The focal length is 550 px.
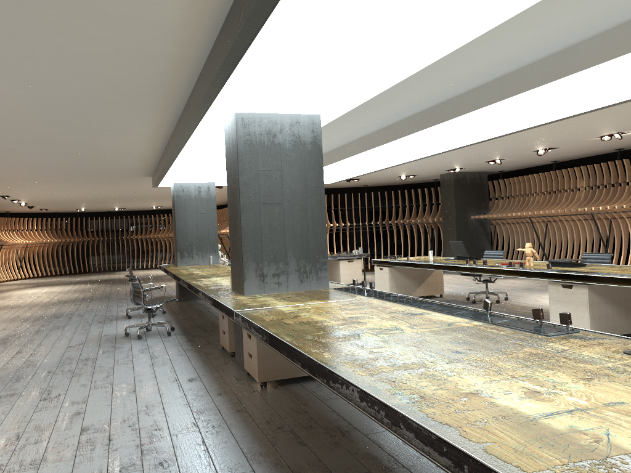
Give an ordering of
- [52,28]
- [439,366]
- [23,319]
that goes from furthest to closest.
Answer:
[23,319] → [52,28] → [439,366]

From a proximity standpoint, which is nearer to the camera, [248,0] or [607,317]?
[248,0]

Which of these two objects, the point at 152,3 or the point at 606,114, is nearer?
the point at 152,3

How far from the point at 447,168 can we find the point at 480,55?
30.5ft

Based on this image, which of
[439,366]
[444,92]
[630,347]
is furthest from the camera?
[444,92]

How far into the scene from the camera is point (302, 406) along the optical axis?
4.17 meters

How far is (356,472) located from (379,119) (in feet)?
16.5

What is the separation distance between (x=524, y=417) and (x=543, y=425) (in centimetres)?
8

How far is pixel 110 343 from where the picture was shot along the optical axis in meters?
7.15

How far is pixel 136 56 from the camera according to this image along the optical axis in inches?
169

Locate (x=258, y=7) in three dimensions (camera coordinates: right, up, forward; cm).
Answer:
(-30, 117, 290)

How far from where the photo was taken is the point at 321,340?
2.92m

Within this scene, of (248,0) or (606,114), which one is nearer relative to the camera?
(248,0)

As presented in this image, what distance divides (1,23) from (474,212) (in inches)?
516

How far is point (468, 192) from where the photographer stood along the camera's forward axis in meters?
14.9

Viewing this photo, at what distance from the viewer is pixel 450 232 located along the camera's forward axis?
1495 cm

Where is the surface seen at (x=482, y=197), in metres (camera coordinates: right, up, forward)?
(4.58, 0.82, 15.03)

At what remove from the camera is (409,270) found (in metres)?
9.93

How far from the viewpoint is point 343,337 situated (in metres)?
2.99

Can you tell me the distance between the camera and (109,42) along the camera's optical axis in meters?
3.97

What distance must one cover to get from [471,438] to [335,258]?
11.4 metres

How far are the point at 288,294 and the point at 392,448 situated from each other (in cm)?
222

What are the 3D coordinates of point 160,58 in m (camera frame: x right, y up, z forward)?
(-1.24, 1.35, 4.38)
